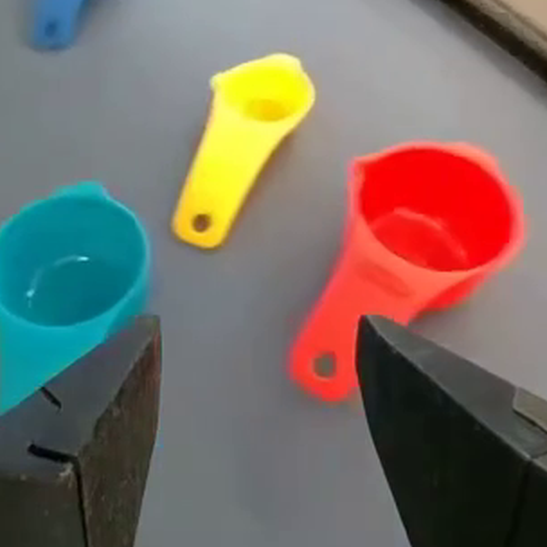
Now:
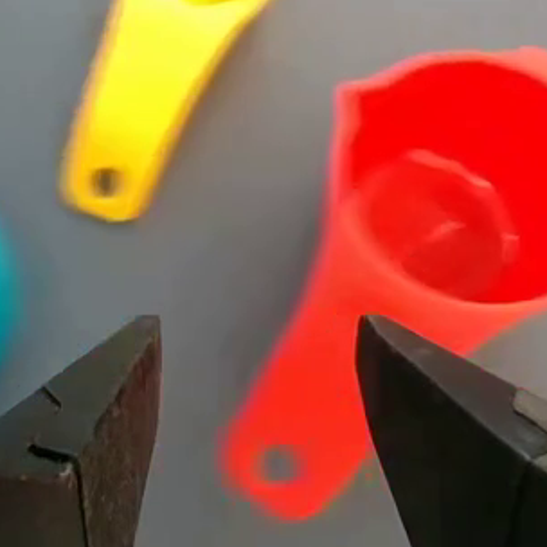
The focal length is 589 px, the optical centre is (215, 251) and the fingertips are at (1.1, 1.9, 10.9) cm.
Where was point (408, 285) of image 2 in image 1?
[400, 261]
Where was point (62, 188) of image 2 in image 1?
[174, 226]
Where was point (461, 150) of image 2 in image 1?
[426, 206]
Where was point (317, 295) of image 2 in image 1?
[343, 272]
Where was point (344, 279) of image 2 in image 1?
[361, 258]
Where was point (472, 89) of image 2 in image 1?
[429, 166]
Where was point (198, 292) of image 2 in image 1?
[262, 292]
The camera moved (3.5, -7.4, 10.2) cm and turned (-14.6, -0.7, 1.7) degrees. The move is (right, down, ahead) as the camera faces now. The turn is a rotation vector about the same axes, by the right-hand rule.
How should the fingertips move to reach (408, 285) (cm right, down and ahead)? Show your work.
Match in image 1: (400, 261)
Lens distortion: small
Corrected for the turn = (400, 261) rotated by (14.6, 0.7, -1.7) degrees = (412, 102)
Parallax in y = 102 - 285 = -183 px
Pixels from centre = 102 - 251 = -149 px
Depth = (focal length * move down - pixels from centre * move ahead) / parallax = (589 * (-7.4) - (-149) * 10.2) / (-183) = (-4358.6 - (-1519.8)) / (-183) = -2838.8 / (-183) = 15.5 cm
Right of the camera = (x - centre x) * depth / focal length = (408 - 215) * 15.5 / 589 = 5.1 cm
Down from the camera = (y - centre y) * depth / focal length = (285 - 251) * 15.5 / 589 = 0.9 cm
From the fingertips = (right, down, depth) - fingertips = (5.1, 0.9, 15.5) - (1.1, 1.9, 10.9) = (4.0, -1.0, 4.6) cm
Between the fingers? no
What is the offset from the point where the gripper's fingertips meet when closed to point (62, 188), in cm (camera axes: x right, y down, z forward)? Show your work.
Match in image 1: (174, 226)
Lens distortion: small
Corrected for the turn = (174, 226) rotated by (14.6, 0.7, -1.7) degrees = (177, 72)
Parallax in y = 72 - 188 = -116 px
Pixels from centre = 72 - 251 = -179 px
Depth = (focal length * move down - pixels from centre * move ahead) / parallax = (589 * (-7.4) - (-179) * 10.2) / (-116) = (-4358.6 - (-1825.8)) / (-116) = -2532.8 / (-116) = 21.8 cm
Right of the camera = (x - centre x) * depth / focal length = (62 - 215) * 21.8 / 589 = -5.7 cm
Down from the camera = (y - centre y) * depth / focal length = (188 - 251) * 21.8 / 589 = -2.3 cm
From the fingertips = (right, down, depth) - fingertips = (-5.7, -2.3, 21.8) - (1.1, 1.9, 10.9) = (-6.8, -4.2, 10.9) cm
Between the fingers? no
